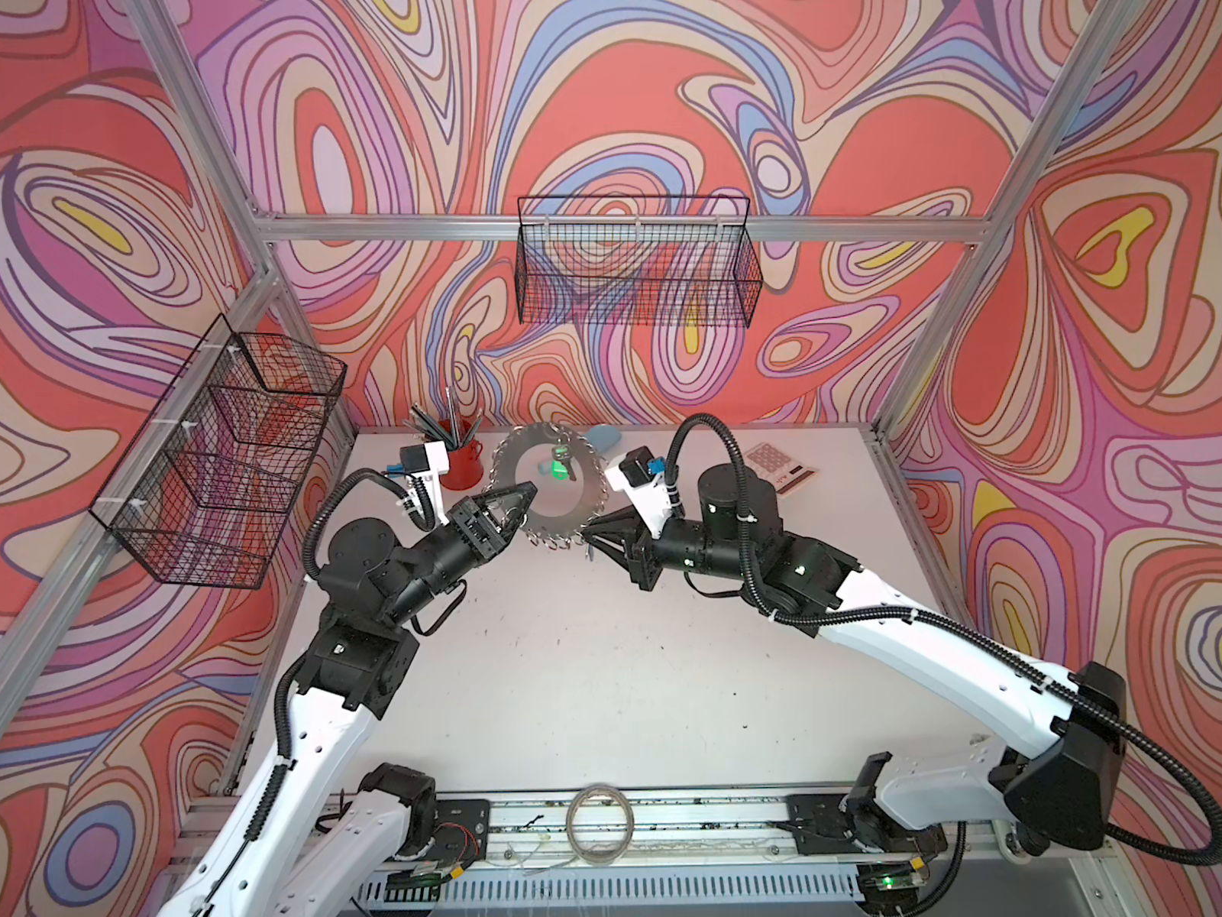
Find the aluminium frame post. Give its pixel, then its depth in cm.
(174, 49), 72.9 cm
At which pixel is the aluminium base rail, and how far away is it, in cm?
(467, 855), 71.9 cm
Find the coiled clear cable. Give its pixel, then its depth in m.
(589, 789), 0.761 m
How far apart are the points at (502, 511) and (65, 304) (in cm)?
51.9
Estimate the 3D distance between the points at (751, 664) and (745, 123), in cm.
83.5
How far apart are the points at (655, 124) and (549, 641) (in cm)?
82.0
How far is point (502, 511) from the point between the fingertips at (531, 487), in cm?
4.4
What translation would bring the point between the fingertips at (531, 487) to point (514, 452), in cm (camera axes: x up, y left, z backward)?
4.0, 2.2, -1.2
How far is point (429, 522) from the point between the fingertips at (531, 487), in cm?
12.7
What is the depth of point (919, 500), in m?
1.17
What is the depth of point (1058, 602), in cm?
79.7
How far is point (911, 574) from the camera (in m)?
1.03
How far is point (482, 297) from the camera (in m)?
1.04
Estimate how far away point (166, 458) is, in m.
0.68
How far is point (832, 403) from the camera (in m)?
1.26
